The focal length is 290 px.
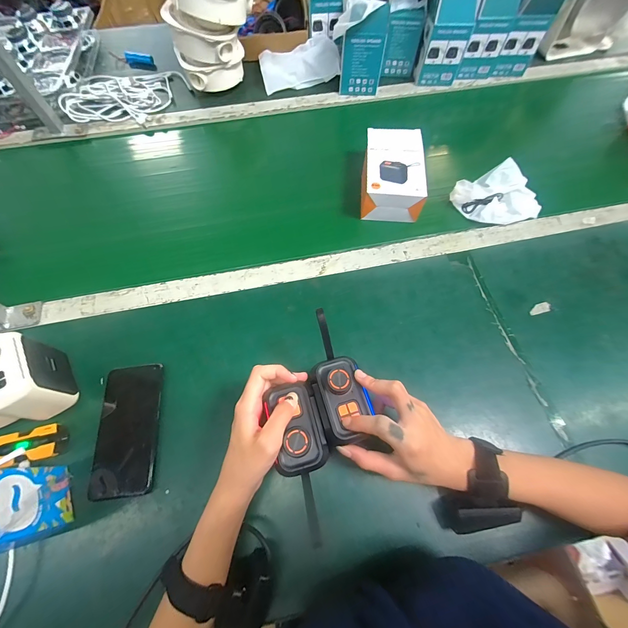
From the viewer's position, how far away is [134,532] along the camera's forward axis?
33.4cm

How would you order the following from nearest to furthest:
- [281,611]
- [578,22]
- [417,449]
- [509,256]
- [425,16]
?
[417,449]
[281,611]
[509,256]
[425,16]
[578,22]

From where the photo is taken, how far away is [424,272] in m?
0.481

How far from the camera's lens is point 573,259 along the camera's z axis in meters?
0.498

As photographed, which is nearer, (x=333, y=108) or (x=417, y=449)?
(x=417, y=449)

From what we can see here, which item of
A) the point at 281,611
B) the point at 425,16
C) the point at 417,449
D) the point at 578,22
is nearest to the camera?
the point at 417,449

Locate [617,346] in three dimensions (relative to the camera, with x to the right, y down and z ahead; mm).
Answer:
(447, 47, 432)

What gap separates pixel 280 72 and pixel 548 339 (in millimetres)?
763

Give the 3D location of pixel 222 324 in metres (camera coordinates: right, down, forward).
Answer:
(-0.136, 0.015, 0.439)

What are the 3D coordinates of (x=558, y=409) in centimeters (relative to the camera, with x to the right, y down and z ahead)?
(31.9, 12.5, 38.4)

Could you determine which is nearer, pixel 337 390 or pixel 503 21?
pixel 337 390

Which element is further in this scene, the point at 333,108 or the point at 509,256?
the point at 333,108

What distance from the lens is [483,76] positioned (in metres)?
0.724

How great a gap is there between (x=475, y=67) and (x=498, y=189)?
1.319 feet

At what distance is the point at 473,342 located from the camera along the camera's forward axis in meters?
0.428

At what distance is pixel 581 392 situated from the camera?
39.5 centimetres

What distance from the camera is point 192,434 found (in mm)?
375

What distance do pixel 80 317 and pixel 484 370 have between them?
1.961 ft

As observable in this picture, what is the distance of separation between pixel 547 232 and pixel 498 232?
95mm

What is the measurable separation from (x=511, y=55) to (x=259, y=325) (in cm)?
86.4

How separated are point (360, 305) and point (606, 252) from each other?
0.436 m

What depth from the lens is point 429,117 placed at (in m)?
0.783

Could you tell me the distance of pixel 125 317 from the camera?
447 millimetres
